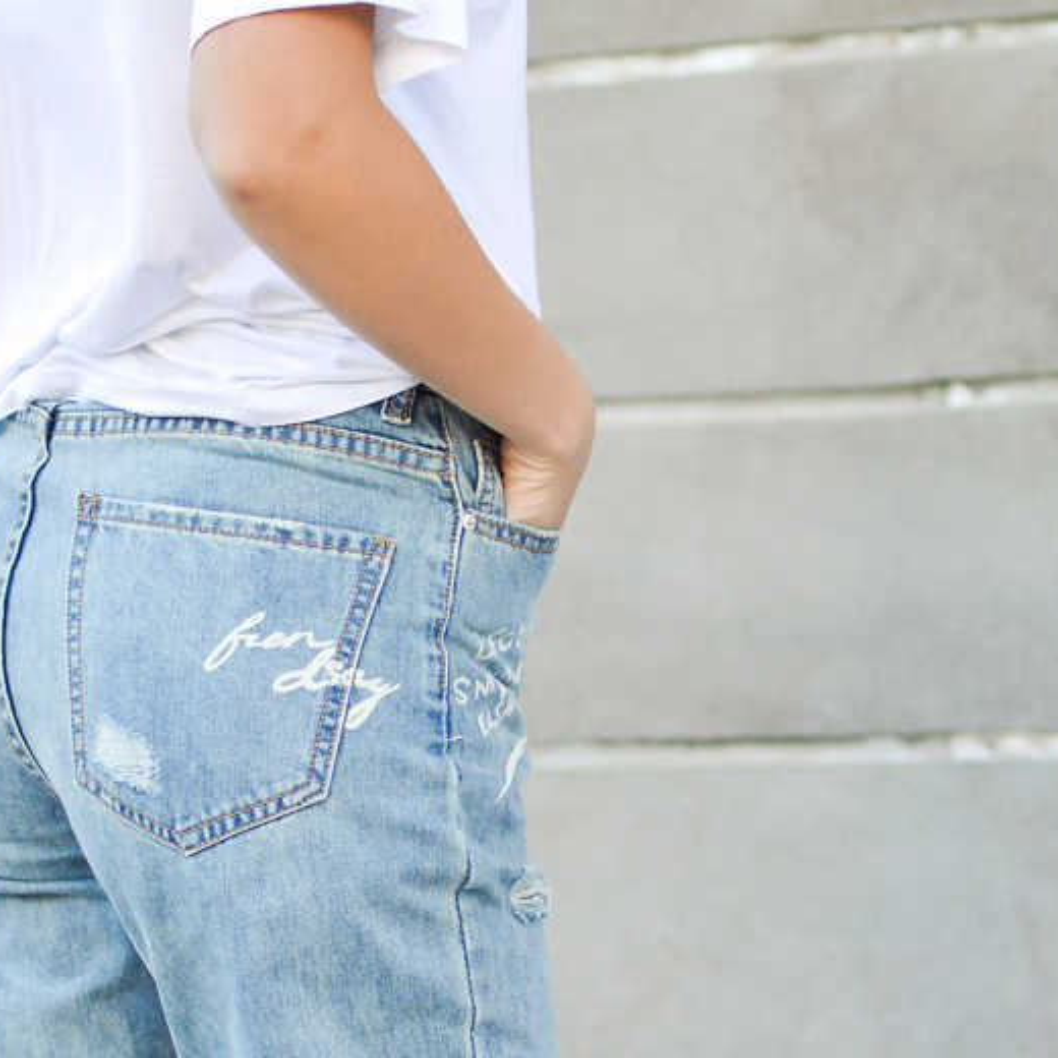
Between the surface at (243,163) and the surface at (60,147), the one closer to the camera is the surface at (243,163).
The surface at (379,810) and the denim back pocket at pixel (212,664) sit about 10.9cm from each other.
The distance from the camera to the denim back pocket at pixel (212,664) is 87.6cm.
The actual distance between the surface at (135,601) and the surface at (243,163) is close to 21.9cm.
The camera sees the surface at (135,601) at a depth of 88.4cm.
